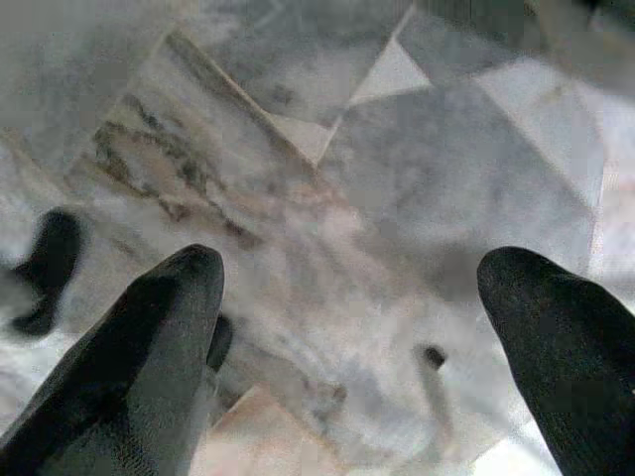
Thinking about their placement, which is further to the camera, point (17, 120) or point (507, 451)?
point (507, 451)

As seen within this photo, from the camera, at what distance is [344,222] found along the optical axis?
0.661 m

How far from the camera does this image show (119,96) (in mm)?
618

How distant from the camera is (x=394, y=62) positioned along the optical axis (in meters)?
0.675

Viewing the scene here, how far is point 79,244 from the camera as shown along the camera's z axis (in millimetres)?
439

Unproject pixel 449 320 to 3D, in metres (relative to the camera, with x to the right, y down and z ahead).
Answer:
(0.227, 0.145, 0.684)

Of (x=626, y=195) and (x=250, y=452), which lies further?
(x=626, y=195)

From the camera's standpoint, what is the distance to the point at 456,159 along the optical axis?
0.688 m

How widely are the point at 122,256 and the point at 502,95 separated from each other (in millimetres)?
690

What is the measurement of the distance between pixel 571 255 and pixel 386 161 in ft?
1.231

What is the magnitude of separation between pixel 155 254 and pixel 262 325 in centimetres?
20.1

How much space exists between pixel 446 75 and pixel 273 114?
0.307 m

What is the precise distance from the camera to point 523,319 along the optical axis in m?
0.082

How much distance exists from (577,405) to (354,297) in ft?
1.975

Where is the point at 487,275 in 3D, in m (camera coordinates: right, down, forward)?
(0.042, 0.010, 0.100)

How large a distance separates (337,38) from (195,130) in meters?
0.279

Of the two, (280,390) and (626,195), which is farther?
(626,195)

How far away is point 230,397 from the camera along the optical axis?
63.8cm

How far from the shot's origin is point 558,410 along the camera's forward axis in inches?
2.81

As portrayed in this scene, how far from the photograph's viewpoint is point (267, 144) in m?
0.646

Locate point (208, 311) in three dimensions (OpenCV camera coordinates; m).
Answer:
(-0.024, 0.017, 0.090)
